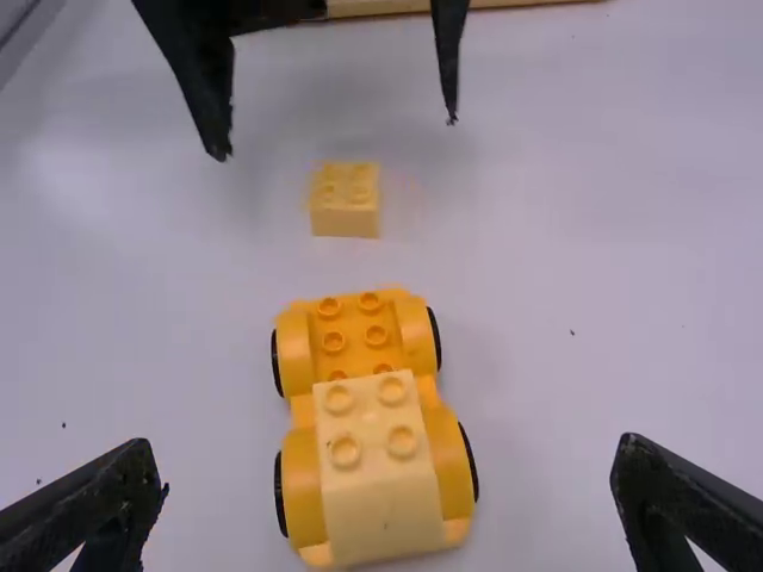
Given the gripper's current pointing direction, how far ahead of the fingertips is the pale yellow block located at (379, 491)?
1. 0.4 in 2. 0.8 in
2
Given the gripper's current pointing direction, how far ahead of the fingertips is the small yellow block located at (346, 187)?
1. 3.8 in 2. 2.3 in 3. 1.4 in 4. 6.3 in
4
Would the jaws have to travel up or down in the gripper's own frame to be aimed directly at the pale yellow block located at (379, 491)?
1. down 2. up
1
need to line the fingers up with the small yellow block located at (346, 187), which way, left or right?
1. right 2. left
2
